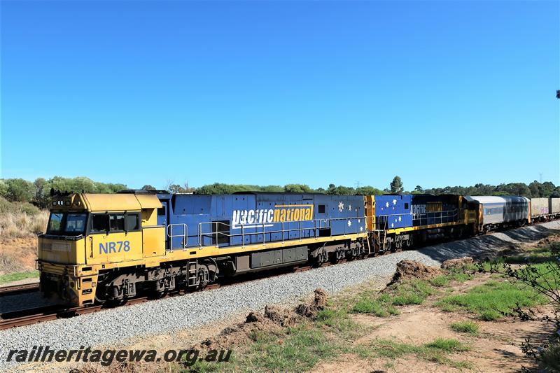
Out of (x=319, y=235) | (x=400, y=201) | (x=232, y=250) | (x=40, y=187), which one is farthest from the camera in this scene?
(x=40, y=187)

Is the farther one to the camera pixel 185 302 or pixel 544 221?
pixel 544 221

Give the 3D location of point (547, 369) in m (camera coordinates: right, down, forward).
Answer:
(3.55, 2.43, 5.14)

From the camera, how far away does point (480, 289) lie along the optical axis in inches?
478

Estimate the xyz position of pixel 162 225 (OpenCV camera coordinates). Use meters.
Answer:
(-3.99, 1.33, 13.16)

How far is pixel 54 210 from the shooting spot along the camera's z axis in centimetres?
1225

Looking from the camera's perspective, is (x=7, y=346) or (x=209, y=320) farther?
(x=209, y=320)

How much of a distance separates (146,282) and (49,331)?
376 centimetres

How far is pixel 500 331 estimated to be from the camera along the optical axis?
27.2ft

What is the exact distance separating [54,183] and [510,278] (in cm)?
3606

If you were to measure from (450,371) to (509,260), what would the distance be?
15.7 meters

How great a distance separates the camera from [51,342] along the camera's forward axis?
8.85 meters

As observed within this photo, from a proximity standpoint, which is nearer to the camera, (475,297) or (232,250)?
(475,297)

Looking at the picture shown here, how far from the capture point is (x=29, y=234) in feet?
76.3

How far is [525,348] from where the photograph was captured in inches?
225

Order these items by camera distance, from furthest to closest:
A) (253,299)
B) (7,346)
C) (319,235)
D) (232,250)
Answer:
1. (319,235)
2. (232,250)
3. (253,299)
4. (7,346)

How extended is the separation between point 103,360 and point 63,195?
626 centimetres

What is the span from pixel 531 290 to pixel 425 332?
530 cm

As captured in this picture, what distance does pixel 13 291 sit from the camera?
44.8ft

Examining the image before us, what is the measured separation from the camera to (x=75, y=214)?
11562mm

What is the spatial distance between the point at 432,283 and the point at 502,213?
105 feet

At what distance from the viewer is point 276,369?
652 centimetres

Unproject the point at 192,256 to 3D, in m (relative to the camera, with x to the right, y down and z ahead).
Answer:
(-3.02, 2.43, 13.40)
